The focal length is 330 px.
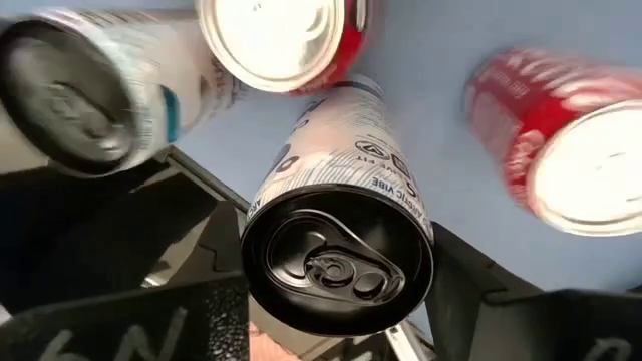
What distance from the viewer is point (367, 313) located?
10.0 centimetres

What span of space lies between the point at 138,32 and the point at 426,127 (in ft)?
0.609

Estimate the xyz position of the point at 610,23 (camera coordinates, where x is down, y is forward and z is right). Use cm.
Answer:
(-9.2, 18.7, 16.5)

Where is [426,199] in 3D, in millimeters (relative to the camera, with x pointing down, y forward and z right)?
(13, 258, 81)

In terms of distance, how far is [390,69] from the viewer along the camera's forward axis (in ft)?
0.738

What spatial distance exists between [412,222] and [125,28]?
116 millimetres

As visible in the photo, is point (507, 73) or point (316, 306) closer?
point (316, 306)

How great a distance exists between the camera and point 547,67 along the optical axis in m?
0.137

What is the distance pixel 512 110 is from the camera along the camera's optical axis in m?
0.135

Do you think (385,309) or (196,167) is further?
(196,167)

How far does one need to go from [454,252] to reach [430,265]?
0.033ft

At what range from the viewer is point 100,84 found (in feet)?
0.346

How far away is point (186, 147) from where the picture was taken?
0.288 metres

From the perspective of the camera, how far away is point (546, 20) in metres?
0.193

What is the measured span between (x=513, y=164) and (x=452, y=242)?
0.059 metres

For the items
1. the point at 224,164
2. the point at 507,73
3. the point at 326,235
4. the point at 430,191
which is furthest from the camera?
the point at 224,164

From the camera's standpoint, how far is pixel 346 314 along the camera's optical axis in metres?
0.101

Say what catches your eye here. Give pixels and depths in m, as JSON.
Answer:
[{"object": "white black-topped can", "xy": [336, 255], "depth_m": 0.093}]
